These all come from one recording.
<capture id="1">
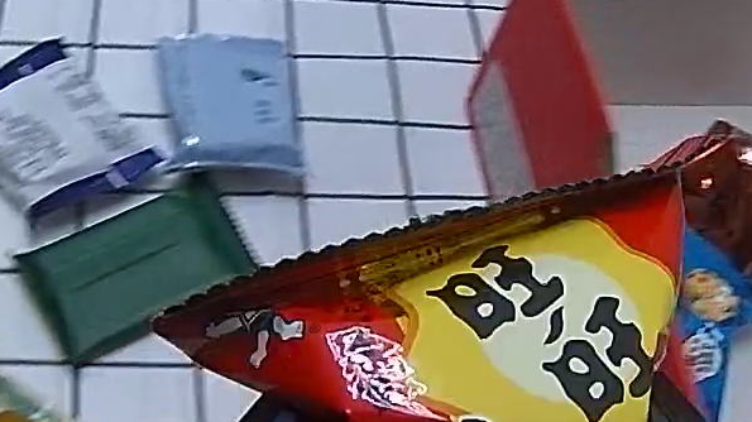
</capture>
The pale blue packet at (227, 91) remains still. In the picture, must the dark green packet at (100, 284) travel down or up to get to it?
up
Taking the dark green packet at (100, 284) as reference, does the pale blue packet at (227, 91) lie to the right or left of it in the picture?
right
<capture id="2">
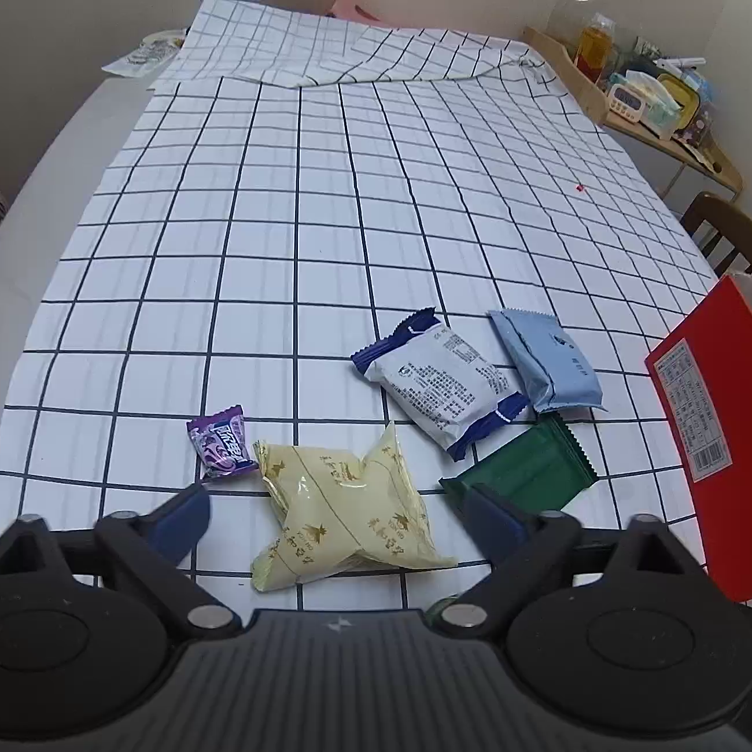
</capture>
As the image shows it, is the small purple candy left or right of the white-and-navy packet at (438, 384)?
left
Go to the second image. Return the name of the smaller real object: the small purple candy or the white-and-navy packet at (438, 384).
small purple candy
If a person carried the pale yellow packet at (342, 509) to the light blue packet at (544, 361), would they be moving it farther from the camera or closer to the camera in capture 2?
farther
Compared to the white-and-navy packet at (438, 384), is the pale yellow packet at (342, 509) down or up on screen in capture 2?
down
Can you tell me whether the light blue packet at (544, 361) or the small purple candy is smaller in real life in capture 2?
small purple candy
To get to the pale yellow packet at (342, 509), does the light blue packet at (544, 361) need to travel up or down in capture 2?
down
